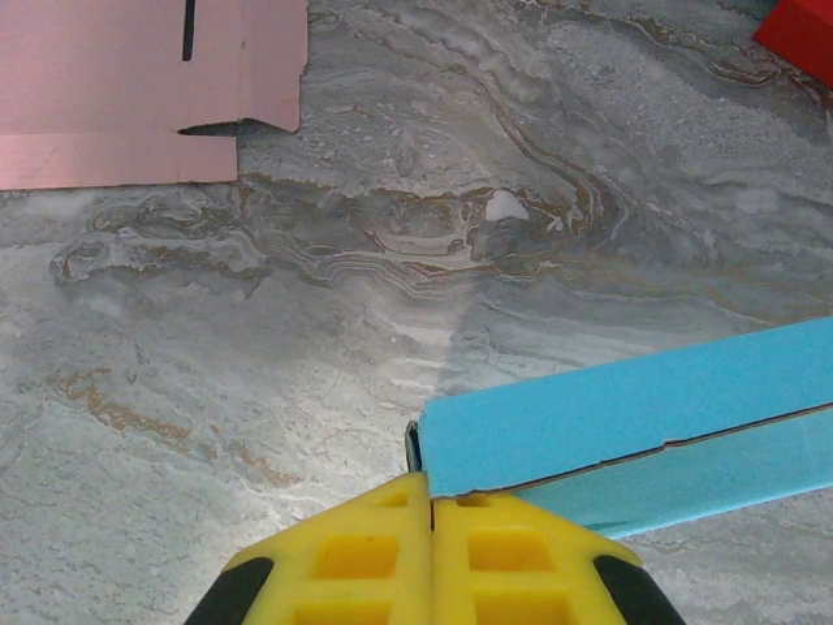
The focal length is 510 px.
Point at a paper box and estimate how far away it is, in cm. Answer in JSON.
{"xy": [634, 445], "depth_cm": 9.1}
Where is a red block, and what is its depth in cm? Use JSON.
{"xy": [797, 31], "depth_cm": 28.0}
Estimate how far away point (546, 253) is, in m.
0.25
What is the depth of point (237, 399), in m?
0.23
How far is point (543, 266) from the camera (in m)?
0.25
